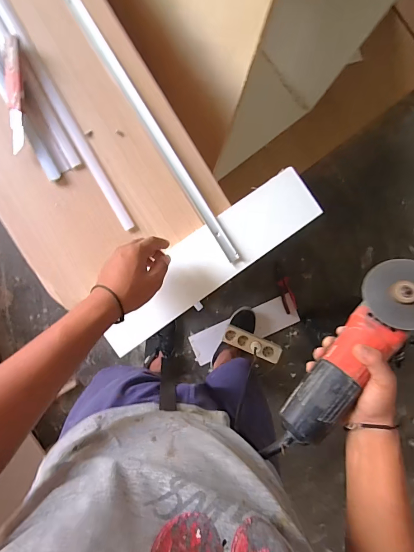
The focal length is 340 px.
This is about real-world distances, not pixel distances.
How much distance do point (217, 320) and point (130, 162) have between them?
0.834m

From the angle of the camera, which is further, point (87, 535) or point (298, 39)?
point (298, 39)

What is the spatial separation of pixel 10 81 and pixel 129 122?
18.7cm

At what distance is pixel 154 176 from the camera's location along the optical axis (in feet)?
1.814

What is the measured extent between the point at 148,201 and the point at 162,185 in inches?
1.35

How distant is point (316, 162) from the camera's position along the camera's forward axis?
1.397 metres

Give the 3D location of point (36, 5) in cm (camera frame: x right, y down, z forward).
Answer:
(-27.9, -44.4, 55.2)

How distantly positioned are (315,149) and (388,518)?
129.7 cm

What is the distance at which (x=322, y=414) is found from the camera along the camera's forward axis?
400 mm

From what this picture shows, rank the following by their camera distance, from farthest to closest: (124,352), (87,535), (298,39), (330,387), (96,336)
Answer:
(298,39)
(124,352)
(330,387)
(96,336)
(87,535)

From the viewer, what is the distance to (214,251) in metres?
0.532

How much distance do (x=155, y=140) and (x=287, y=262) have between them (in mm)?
901

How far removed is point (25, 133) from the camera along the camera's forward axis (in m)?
0.524

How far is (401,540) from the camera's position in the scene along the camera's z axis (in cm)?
34.4

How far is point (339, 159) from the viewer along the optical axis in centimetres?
138.5

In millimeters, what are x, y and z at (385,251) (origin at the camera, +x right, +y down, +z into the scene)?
(751, -104, 1420)

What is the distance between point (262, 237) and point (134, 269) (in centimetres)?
23.5

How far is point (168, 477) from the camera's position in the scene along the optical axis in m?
0.269

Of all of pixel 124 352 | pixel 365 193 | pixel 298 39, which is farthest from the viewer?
pixel 365 193

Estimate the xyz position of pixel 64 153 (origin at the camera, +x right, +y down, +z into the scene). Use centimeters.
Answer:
(-22.6, -19.5, 53.6)

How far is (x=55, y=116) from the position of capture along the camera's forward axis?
53.8cm

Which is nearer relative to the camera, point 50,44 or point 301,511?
point 50,44

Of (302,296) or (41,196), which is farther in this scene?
(302,296)
